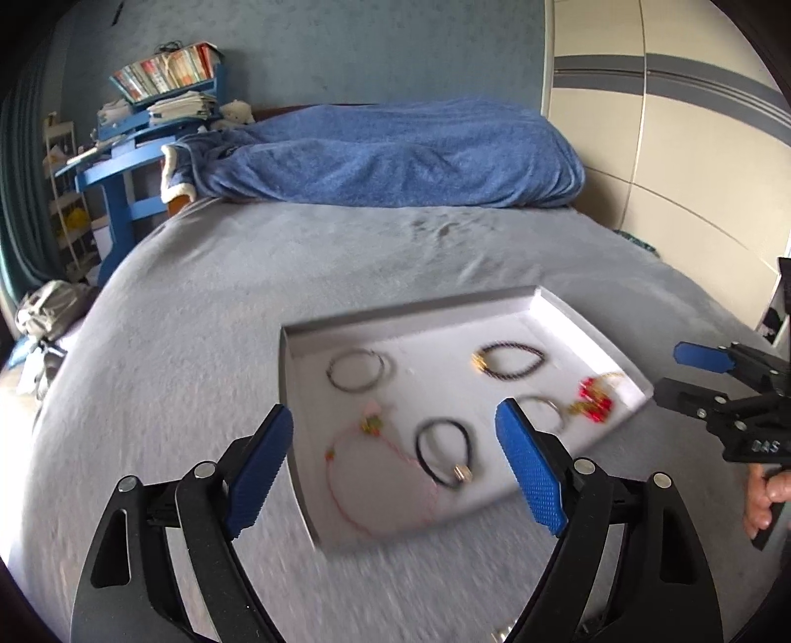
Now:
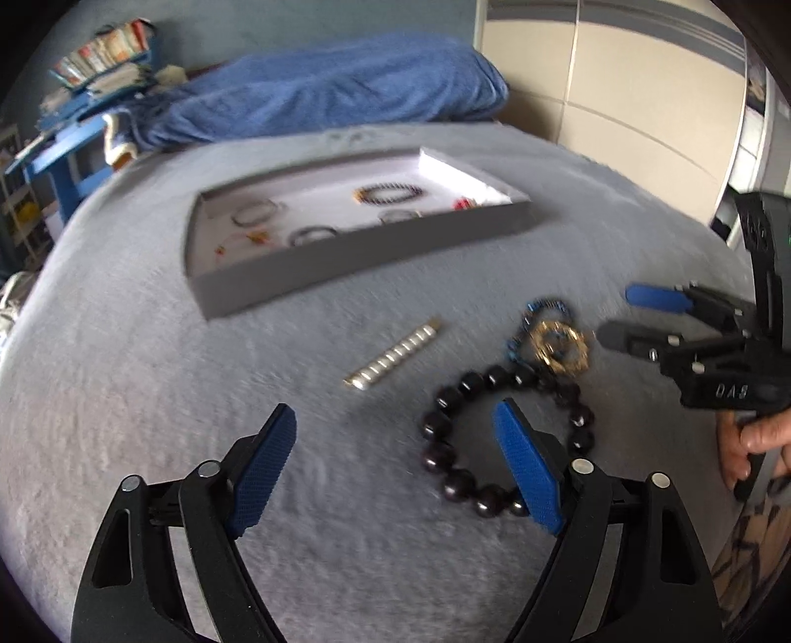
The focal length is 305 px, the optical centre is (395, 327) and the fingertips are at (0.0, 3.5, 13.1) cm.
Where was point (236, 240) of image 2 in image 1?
[347, 435]
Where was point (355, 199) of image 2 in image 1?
[476, 367]
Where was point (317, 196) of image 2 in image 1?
[428, 348]
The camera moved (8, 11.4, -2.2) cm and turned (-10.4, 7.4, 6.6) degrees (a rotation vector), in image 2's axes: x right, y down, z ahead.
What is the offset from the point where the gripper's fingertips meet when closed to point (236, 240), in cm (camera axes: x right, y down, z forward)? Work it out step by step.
Match in image 1: (347, 435)
Lens distortion: too large to triangulate
Depth by eye ≈ 24.3 cm
Right of the camera ≈ -14.5 cm
Down from the camera ≈ -7.9 cm
Offset = (right, down, depth) - fingertips = (-14.5, -7.9, 24.3) - (0.0, 3.5, 13.1) = (-14.5, -11.4, 11.2) cm
Would the fingertips close on that exact spot? no
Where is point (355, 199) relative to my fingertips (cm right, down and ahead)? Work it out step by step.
Match in image 1: (476, 367)
Lens distortion: too large to triangulate
Depth by eye ≈ 30.3 cm
Right of the camera ≈ -4.3 cm
Down from the camera ≈ -13.6 cm
Offset = (right, down, depth) - fingertips = (-4.3, -13.6, 30.3) - (0.0, 3.5, 13.1) = (-4.3, -17.1, 17.2) cm
Would the fingertips close on that exact spot? no
